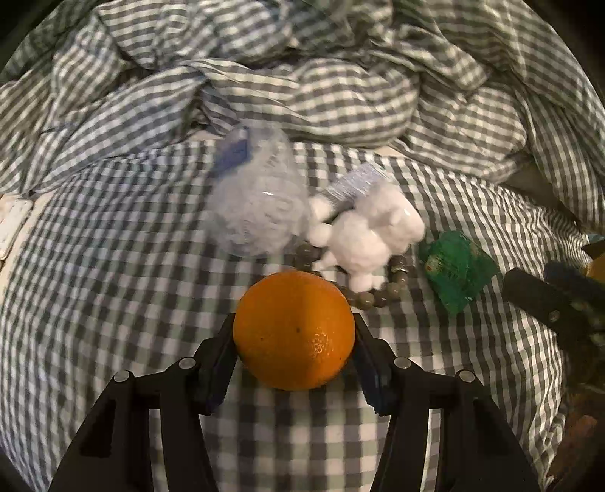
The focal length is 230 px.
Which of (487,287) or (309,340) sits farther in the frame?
(487,287)

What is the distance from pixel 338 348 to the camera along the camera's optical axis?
8.5 cm

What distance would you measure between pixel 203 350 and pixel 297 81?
254mm

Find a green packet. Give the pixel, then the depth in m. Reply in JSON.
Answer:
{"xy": [456, 271], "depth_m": 0.126}

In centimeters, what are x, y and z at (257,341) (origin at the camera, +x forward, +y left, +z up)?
(8.5, 1.4, -3.2)

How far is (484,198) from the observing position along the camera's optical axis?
8.24 inches

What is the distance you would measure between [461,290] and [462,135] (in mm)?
212

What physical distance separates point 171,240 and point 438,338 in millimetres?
204

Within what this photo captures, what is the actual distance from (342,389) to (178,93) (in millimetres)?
294

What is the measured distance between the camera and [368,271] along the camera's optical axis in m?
0.145

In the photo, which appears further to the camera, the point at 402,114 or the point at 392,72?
the point at 402,114

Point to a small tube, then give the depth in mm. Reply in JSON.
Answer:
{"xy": [356, 186], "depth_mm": 194}

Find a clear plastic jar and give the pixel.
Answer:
(259, 201)

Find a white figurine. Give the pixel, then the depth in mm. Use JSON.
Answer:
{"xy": [369, 237], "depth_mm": 133}

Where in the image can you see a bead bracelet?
[378,297]

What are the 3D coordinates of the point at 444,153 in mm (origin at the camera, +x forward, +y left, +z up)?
(225, -188, 132)

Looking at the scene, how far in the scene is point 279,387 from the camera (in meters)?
0.089

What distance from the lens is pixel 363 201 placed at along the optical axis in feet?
0.448

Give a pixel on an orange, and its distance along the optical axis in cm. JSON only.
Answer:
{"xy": [294, 329], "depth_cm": 8.4}

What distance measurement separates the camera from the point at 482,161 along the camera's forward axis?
0.204 m

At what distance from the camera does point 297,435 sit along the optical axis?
0.096 m

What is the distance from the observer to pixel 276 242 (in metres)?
0.153

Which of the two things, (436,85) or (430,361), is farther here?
(436,85)
